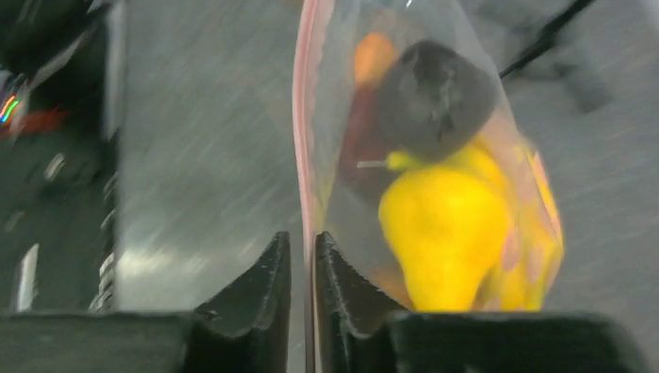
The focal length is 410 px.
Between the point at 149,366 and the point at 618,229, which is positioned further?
the point at 618,229

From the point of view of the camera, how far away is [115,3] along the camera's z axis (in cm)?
44.4

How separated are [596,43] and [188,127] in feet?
1.740

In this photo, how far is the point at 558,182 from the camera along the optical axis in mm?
460

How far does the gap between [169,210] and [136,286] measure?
7.2cm

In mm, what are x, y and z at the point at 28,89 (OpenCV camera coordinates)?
(-262, -84, 342)

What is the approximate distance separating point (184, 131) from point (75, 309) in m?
0.187

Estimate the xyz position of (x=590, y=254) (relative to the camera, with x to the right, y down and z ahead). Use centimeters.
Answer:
(26.7, 7.0, 43.2)

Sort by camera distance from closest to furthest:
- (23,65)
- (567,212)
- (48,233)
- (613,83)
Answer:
(23,65)
(48,233)
(567,212)
(613,83)

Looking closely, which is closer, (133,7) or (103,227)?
(103,227)

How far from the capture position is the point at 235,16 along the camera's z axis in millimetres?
467

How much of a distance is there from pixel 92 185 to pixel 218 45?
0.661 ft

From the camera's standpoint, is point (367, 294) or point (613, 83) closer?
point (367, 294)

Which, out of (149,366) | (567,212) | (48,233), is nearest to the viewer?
(149,366)

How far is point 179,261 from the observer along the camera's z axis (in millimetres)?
354

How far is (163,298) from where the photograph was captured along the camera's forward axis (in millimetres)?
341

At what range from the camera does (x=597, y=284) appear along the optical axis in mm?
420

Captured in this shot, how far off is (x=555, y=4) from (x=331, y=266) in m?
0.617

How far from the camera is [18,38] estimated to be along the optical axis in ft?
0.887

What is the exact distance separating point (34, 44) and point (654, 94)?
2.203 feet

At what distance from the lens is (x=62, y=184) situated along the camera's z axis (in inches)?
13.97

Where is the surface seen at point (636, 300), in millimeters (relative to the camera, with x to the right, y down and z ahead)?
(306, 114, 422)

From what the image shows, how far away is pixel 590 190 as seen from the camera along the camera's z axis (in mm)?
463
